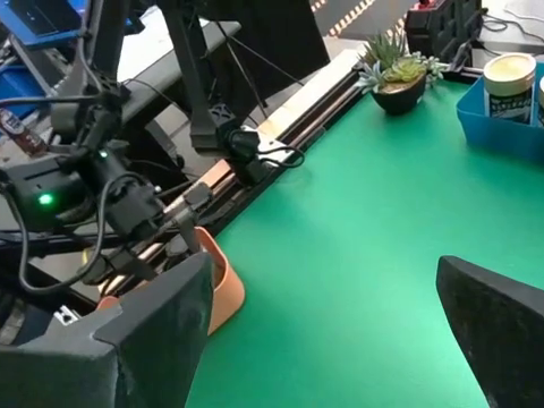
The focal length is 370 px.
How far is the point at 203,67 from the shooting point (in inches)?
22.84

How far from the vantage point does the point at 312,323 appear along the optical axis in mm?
486

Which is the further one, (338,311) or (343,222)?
(343,222)

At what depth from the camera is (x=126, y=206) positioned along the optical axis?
416 mm

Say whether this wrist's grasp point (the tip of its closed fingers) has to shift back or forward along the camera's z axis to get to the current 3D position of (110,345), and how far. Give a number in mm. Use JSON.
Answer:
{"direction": "back", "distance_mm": 48}

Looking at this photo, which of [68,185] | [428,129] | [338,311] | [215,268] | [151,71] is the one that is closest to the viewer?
[68,185]

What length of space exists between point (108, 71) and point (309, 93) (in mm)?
482

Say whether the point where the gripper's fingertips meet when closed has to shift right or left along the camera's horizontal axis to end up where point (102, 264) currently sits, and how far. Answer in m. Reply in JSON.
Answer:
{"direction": "left", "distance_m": 0.211}

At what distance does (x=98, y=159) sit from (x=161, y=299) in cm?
42.3

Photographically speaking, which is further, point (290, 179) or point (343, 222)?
point (290, 179)

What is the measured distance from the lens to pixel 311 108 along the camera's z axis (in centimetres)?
79.0

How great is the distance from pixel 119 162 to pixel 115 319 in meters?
0.429

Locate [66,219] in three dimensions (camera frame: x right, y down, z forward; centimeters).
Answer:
(-23.2, 1.7, 43.0)

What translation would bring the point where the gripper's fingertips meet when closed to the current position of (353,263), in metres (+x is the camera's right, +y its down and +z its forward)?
(0.098, 0.065, 0.408)

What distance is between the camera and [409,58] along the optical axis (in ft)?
2.068

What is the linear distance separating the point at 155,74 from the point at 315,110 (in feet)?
1.399

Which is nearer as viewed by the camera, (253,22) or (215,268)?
(215,268)

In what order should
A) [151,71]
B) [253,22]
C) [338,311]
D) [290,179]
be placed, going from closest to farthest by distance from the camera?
[338,311] → [290,179] → [151,71] → [253,22]

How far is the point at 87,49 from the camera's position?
0.453 m

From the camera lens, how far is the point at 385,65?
0.637 meters

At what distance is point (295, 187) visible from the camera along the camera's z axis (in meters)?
0.673

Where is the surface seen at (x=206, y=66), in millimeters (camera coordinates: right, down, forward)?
(-101, -215, 583)

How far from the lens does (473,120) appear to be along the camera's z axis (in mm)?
511

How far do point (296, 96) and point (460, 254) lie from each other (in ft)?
1.779

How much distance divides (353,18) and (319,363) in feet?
10.257

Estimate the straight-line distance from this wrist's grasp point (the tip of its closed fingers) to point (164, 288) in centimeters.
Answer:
4.8

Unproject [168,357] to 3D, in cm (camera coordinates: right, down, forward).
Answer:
(-2.2, 3.3, 8.1)
